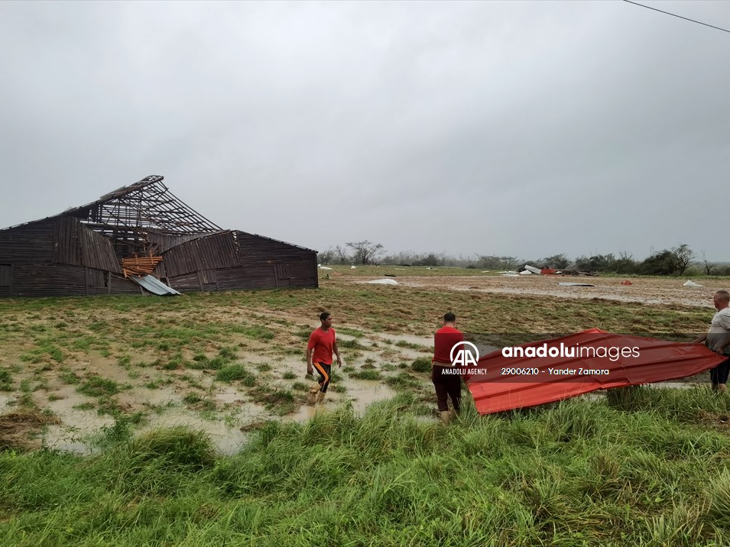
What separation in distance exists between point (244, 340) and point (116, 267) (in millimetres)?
17066

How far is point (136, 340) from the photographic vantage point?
12.0 metres

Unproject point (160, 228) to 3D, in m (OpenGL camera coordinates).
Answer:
(-13.47, 2.98, -27.64)

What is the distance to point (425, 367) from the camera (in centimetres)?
920

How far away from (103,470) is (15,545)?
1.37 m

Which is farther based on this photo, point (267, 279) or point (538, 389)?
point (267, 279)

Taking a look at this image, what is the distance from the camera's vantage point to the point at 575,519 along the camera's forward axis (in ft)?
10.3

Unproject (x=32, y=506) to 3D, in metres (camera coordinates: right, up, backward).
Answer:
(-3.09, -2.17, -3.93)

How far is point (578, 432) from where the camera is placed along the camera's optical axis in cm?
493

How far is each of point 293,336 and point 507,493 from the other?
10203 millimetres

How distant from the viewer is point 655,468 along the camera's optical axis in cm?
373

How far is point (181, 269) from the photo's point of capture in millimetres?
26824

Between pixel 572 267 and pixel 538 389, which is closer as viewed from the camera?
pixel 538 389

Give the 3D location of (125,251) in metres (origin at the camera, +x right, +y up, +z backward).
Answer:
(-14.63, 1.32, -25.74)

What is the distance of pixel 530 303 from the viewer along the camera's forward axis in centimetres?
2170

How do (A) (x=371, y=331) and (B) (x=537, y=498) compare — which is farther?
(A) (x=371, y=331)

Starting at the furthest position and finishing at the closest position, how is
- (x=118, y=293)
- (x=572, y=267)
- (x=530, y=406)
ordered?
(x=572, y=267)
(x=118, y=293)
(x=530, y=406)

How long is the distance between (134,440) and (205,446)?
0.79m

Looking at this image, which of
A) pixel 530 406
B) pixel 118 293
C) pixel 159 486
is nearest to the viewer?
pixel 159 486

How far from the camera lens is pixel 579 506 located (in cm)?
329

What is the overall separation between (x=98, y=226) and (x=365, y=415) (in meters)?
25.5

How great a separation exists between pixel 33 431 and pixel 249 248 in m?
23.7

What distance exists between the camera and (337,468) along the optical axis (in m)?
4.42
